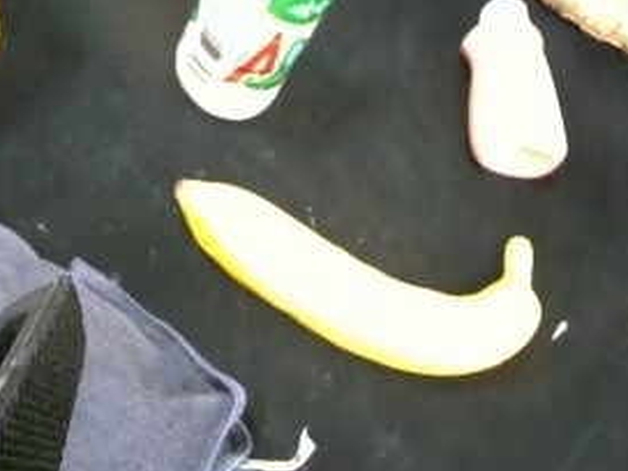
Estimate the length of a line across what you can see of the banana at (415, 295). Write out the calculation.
Physical size ≈ 15.8 cm
Edge pixels: (210, 258), (539, 318)
Size in the image = √((539 − 210)² + (318 − 258)²) = 334 px
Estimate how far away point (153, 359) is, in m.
0.259
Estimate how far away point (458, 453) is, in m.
0.338
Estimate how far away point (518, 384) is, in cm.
36.6
